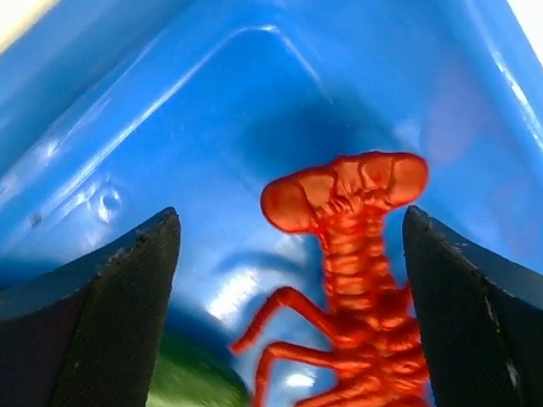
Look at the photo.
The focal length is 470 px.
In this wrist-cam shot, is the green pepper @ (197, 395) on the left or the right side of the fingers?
Left
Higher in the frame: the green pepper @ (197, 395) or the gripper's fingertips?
The gripper's fingertips
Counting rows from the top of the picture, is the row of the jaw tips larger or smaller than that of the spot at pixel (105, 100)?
Larger
